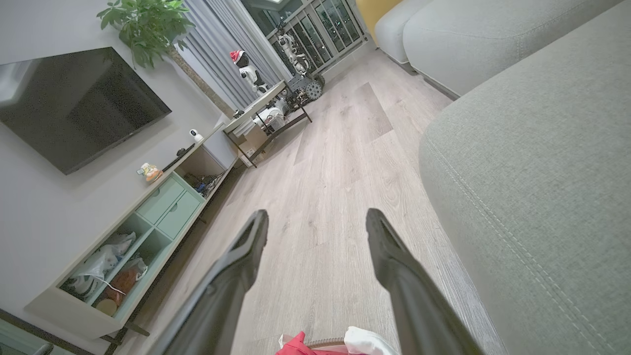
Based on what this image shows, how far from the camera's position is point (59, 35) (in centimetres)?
188.6

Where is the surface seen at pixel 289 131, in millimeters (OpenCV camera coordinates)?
(-280, -503, 2699)

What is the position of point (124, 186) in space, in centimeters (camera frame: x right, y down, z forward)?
(-141.3, 6.4, 180.1)

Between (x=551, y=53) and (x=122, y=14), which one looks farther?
(x=122, y=14)

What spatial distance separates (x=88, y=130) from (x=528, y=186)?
7.748 ft

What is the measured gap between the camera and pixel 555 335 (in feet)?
0.587

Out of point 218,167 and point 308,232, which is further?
point 218,167

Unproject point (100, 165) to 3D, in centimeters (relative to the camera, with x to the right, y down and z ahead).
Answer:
(-153.5, -8.7, 172.4)

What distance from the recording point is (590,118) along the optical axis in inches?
9.65

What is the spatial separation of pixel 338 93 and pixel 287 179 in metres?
1.396

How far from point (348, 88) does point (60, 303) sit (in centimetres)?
258.2

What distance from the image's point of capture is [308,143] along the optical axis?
2002 mm

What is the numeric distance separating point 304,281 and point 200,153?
1.784 metres

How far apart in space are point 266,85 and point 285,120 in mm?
606

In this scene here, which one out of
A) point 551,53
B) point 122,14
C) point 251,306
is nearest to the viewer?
point 551,53

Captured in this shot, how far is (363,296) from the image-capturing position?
68.0cm

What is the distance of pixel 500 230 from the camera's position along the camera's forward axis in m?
0.246

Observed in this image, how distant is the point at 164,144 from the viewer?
88.98 inches

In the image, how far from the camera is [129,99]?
2.094m

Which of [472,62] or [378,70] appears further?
[378,70]

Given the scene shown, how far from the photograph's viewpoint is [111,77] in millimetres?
2051

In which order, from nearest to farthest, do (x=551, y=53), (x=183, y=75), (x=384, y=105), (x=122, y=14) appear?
(x=551, y=53)
(x=384, y=105)
(x=122, y=14)
(x=183, y=75)

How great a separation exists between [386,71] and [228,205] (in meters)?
1.802
